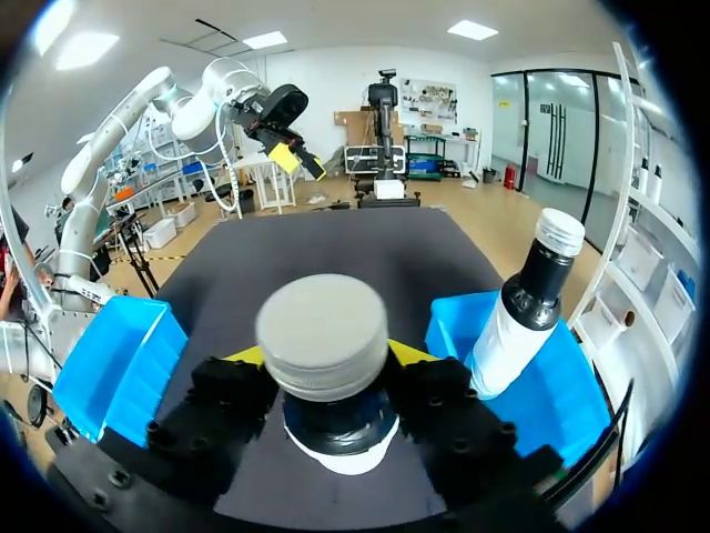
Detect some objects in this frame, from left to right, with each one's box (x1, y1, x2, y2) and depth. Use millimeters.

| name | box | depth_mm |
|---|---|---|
| white plastic bin | [144, 218, 176, 249] | 2175 |
| white plastic bin | [172, 202, 196, 228] | 2592 |
| white table | [233, 152, 296, 214] | 2978 |
| cardboard box | [334, 111, 404, 145] | 3456 |
| white table | [444, 137, 479, 178] | 3922 |
| glass door | [491, 73, 526, 180] | 2640 |
| red fire extinguisher | [504, 164, 516, 190] | 3286 |

